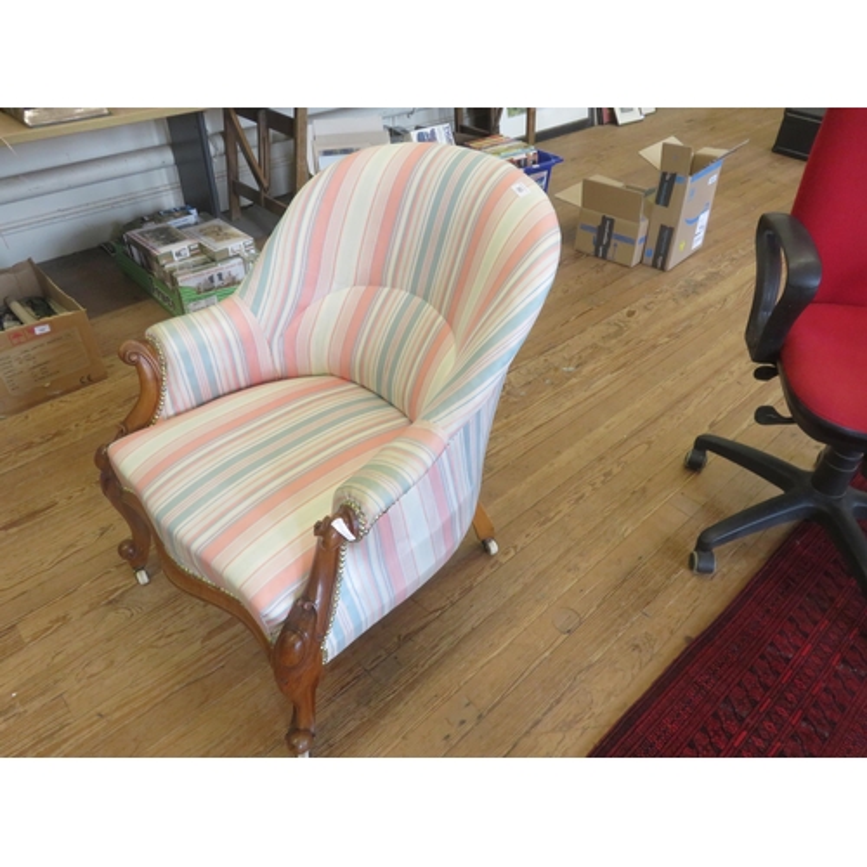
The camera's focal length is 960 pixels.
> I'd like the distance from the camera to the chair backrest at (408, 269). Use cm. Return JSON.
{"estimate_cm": 180.2}
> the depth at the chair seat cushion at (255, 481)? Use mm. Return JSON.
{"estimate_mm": 1676}
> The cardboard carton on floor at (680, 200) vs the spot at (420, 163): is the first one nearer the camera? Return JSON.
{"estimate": false}
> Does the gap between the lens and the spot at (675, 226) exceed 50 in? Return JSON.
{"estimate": true}
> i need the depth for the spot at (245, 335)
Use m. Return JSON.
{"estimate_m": 1.854}
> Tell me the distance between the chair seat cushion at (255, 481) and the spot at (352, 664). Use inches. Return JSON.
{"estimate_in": 18.2}
